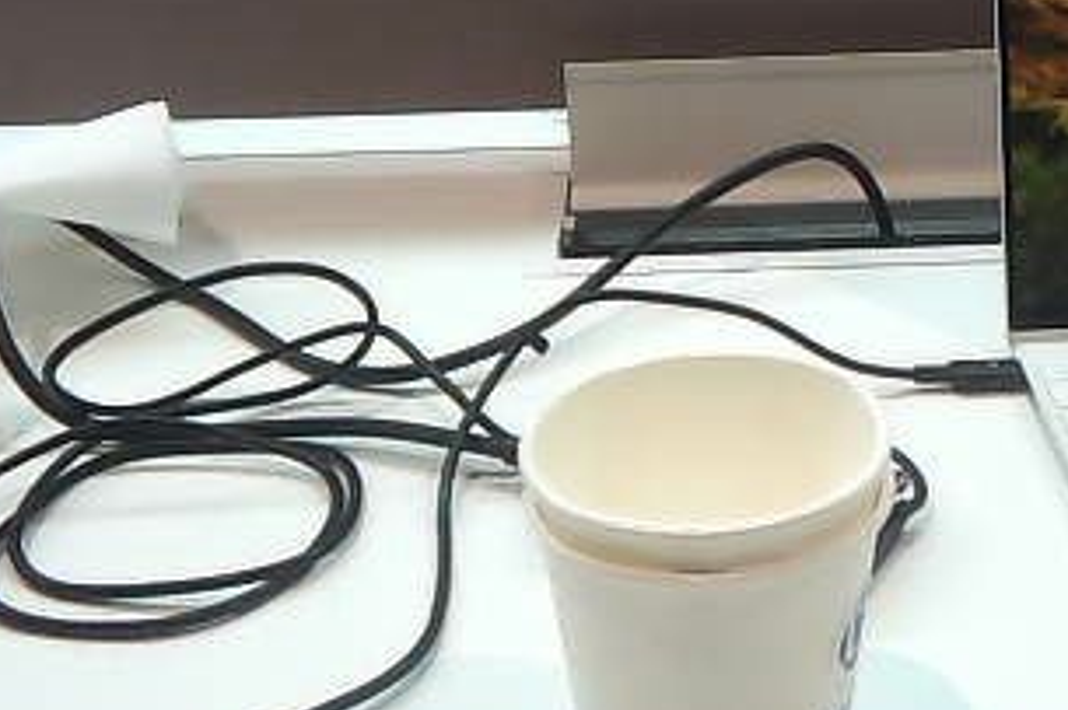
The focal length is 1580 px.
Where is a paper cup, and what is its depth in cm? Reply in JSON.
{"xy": [709, 491], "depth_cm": 34.6}
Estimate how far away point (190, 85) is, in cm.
73.5
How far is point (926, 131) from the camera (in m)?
0.711
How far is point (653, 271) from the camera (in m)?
0.621
